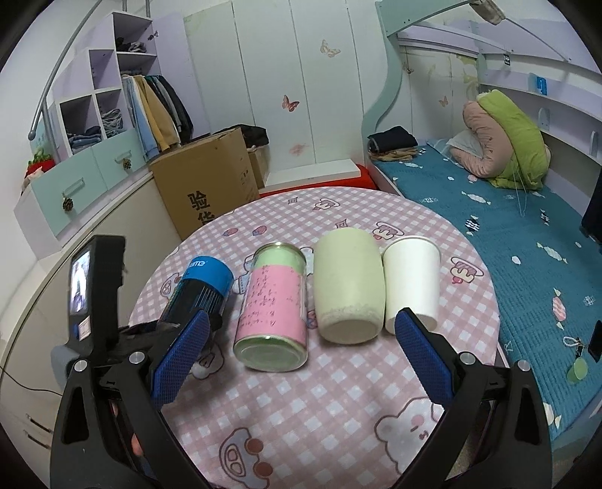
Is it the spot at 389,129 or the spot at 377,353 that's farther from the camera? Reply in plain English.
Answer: The spot at 389,129, I'd say.
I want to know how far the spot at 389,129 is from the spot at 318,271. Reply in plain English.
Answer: approx 1530 millimeters
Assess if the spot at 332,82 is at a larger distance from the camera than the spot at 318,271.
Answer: yes
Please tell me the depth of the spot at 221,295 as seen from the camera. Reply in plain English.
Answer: Around 249 millimeters.
